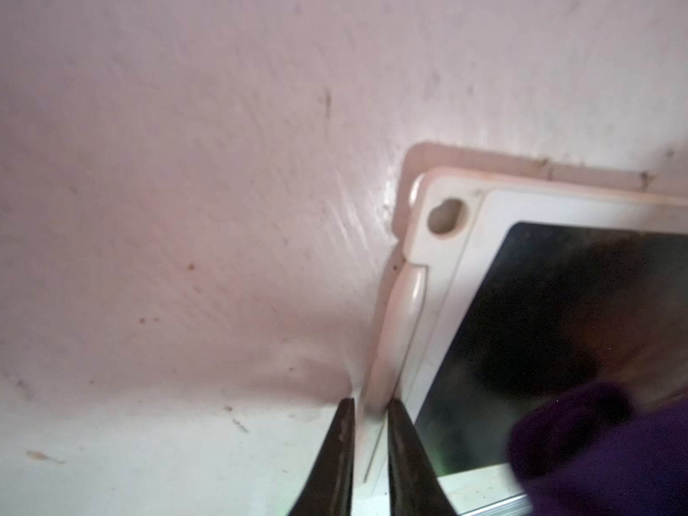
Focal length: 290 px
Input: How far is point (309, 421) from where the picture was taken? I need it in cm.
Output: 10.7
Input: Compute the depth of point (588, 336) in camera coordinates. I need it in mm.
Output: 92
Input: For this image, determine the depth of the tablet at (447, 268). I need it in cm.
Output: 6.6
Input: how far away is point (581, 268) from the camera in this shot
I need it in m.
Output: 0.072
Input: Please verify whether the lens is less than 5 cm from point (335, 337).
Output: Nope.
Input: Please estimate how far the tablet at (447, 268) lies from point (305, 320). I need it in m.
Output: 0.038
